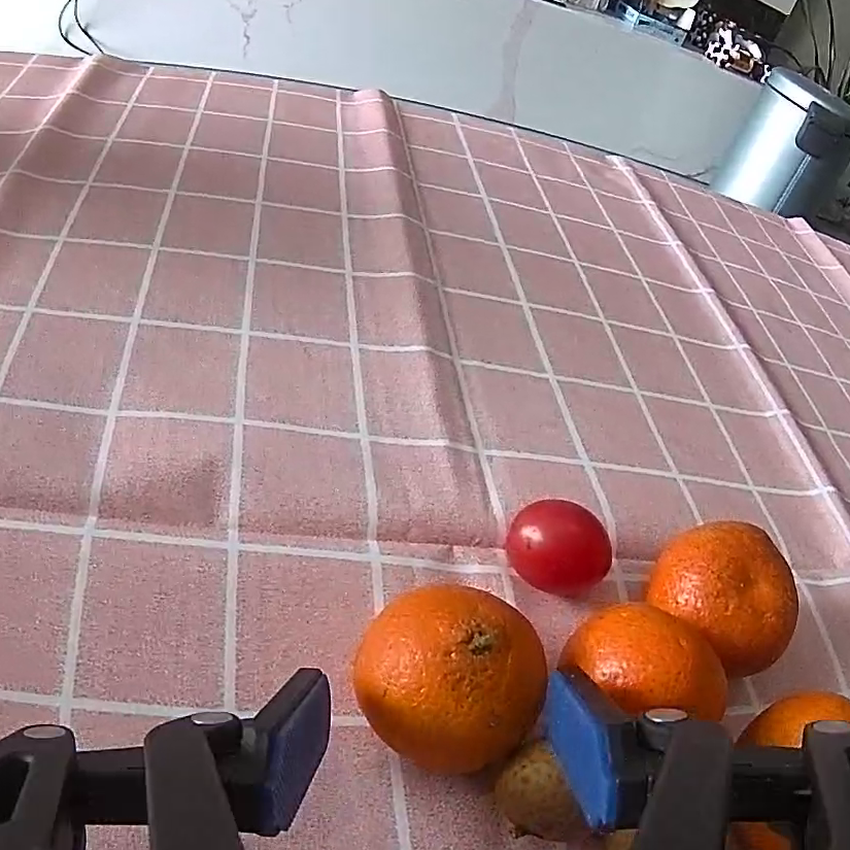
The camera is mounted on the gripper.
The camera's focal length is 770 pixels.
**How far should the jaws open to grab the red tomato near (557, 545), in inches? Tell me briefly.**
That'd be about 1.1 inches.

**Of the red tomato near (557, 545) and the grey bin near (797, 141), which one is farther from the camera? Tell me briefly.**
The grey bin is the farther one.

**Guess how far the orange near (448, 667) is from the lens. Use inches. Tell me briefly.**
Its depth is about 6.1 inches.

**need distance the orange near (448, 667) to the grey bin near (797, 141)
Use inches. Tell me briefly.**
It comes to 61.3 inches.

